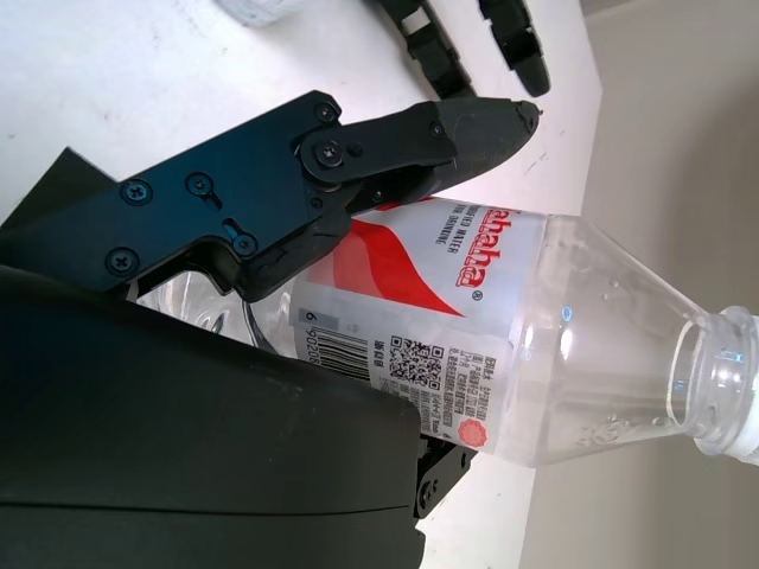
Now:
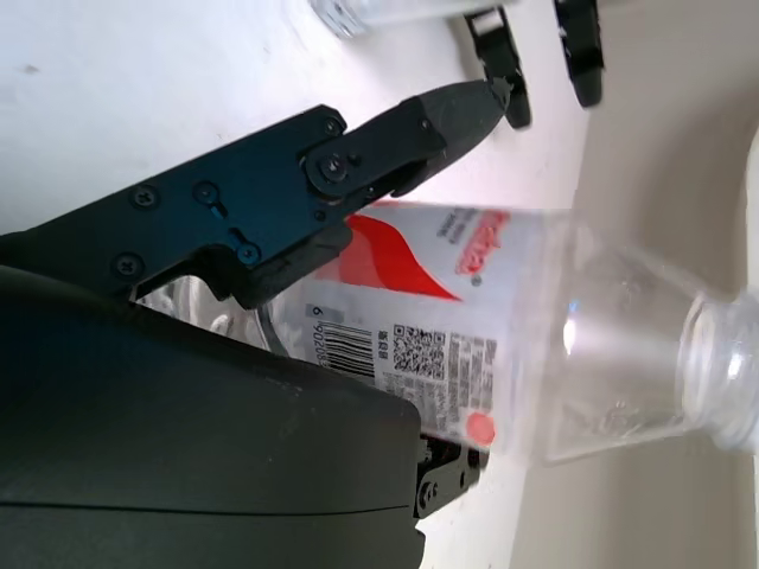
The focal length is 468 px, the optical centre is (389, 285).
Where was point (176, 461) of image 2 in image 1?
on the gripper
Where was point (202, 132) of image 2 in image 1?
[85, 110]
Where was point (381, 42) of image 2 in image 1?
[300, 31]
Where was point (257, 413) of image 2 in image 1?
on the gripper
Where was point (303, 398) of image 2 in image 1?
on the gripper
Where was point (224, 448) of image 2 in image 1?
on the gripper
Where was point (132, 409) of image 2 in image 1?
on the gripper
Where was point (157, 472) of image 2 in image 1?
on the gripper
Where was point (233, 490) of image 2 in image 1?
on the gripper
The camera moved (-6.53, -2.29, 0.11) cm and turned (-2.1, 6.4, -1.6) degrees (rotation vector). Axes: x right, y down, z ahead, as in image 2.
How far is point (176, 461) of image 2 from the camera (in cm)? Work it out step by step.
Match in image 1: it moves with the camera, so can't triangulate
Depth by eye ≈ 5.5 cm
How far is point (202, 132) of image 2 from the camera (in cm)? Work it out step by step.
Match in image 1: (85, 110)
Lens distortion: small
Without the rotation = (85, 110) rotated by (2.1, -6.4, 1.6) degrees = (5, 64)
Disparity in x = 5 - 202 = -197 px
Pixels from centre = 5 - 389 = -384 px
Depth = (focal length * move right - pixels from centre * move ahead) / disparity = (468 * (-6.53) - (-384) * 0.11) / (-197) = (-3056.04 - (-42.24)) / (-197) = -3013.8 / (-197) = 15.3 cm
